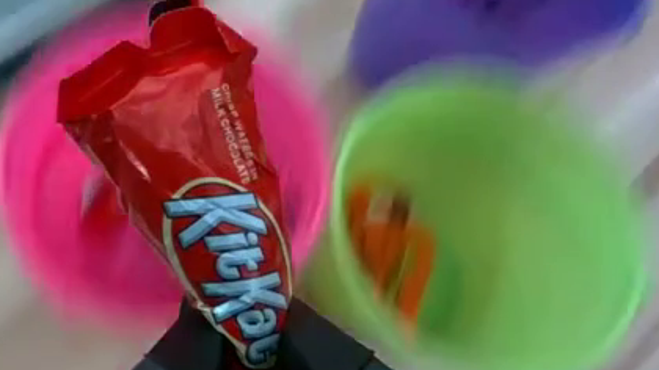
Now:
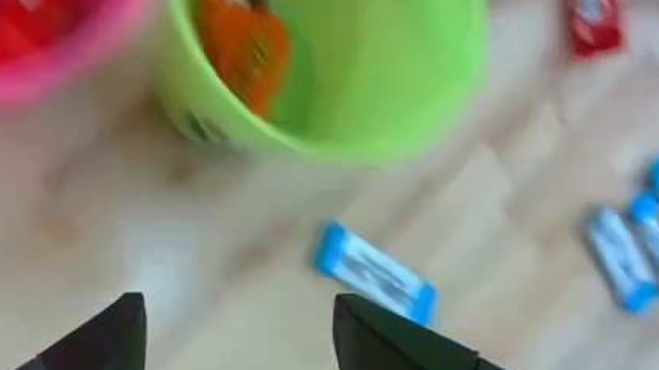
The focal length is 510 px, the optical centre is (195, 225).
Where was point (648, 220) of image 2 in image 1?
out of view
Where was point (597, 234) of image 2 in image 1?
out of view
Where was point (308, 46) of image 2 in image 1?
[452, 247]
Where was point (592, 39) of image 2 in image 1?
out of view
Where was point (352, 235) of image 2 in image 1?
out of view
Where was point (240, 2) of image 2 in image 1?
[386, 216]
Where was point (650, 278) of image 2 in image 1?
out of view
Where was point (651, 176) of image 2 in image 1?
out of view
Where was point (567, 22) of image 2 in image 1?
out of view
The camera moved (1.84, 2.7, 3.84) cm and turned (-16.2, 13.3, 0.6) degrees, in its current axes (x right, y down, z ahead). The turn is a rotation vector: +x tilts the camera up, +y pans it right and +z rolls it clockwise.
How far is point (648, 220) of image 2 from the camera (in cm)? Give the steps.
In image 1: out of view, so can't triangulate
Depth by eye ≈ 41.4 cm
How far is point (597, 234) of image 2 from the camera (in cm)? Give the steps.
In image 1: out of view, so can't triangulate
Depth by eye ≈ 40.0 cm
